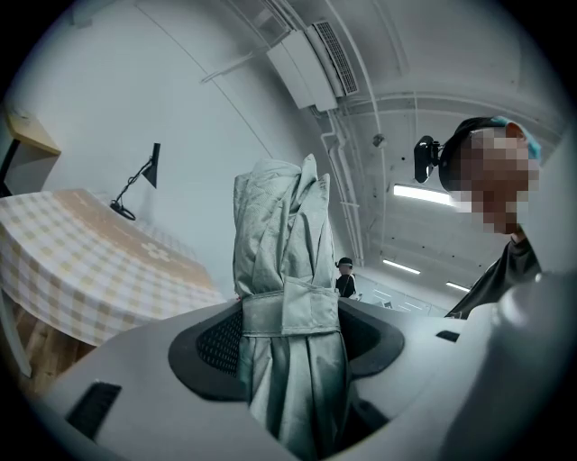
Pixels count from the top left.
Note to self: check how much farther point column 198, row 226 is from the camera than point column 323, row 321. 1.11 m
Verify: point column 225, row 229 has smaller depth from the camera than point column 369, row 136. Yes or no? yes
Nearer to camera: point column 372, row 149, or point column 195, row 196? point column 195, row 196
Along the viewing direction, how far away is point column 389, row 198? 2.77 m
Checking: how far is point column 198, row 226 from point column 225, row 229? 0.29 m
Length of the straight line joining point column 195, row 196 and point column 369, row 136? 2.80 m
